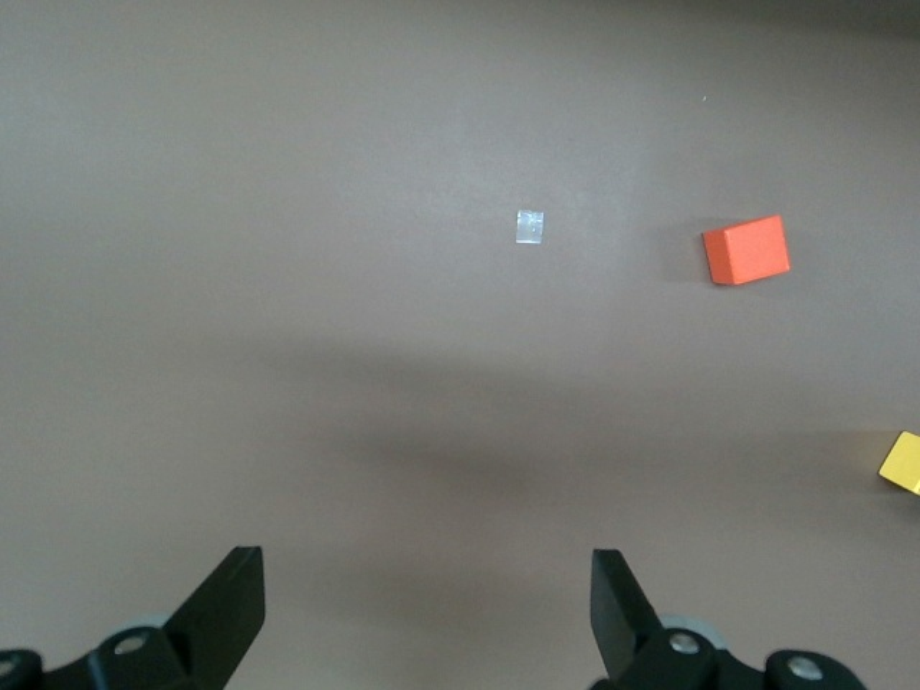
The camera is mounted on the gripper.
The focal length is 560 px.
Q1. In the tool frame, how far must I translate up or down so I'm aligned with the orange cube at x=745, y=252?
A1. You'd move 12.0 centimetres up.

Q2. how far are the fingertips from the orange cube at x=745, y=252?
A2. Estimated at 43.3 centimetres.

